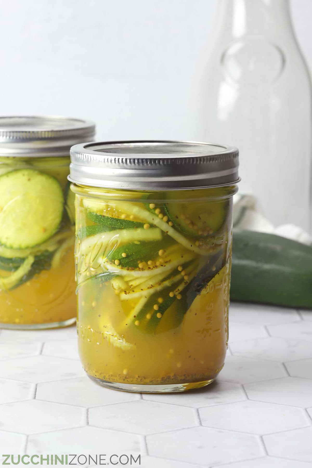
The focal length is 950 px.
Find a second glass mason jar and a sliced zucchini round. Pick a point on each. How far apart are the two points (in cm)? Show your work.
Second glass mason jar: pixel (154, 261), depth ≈ 50.8 cm
Sliced zucchini round: pixel (195, 214), depth ≈ 50.9 cm
Difference in the image plane ≈ 3.3 cm
Depth difference = 50.9 - 50.8 = 0.1 cm
Straight-line distance = √(difference in the image plane² + depth difference²) = √(3.3² + 0.1²) = 3.3 cm
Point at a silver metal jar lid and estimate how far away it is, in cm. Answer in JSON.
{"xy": [154, 164], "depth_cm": 49.4}
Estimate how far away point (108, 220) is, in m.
0.513
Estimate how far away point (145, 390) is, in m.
0.533
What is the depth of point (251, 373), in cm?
56.9
